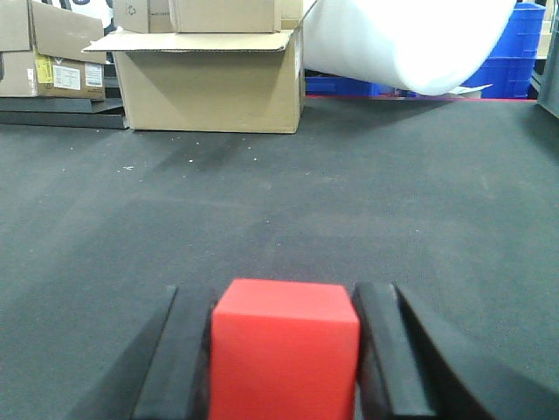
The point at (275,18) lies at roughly 37.5 inches from the camera.
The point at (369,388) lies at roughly 3.4 inches from the camera.
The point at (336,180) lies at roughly 33.1 inches from the camera.
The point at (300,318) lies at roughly 3.8 inches from the camera.
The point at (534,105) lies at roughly 45.9 inches from the camera.
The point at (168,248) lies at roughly 26.2 inches from the camera.
